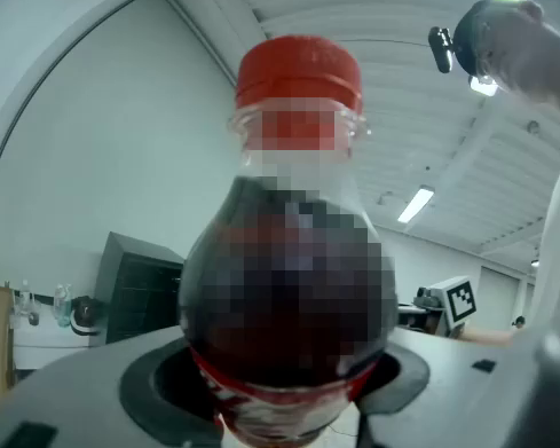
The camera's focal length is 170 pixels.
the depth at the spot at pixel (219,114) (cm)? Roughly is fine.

141 centimetres

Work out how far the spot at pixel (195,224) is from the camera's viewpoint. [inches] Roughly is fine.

59 inches

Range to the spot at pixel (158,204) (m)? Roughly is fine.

1.16 metres

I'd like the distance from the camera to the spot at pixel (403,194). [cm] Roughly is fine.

270 centimetres

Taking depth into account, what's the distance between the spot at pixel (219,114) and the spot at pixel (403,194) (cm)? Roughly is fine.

307 centimetres

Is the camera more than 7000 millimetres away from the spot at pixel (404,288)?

no

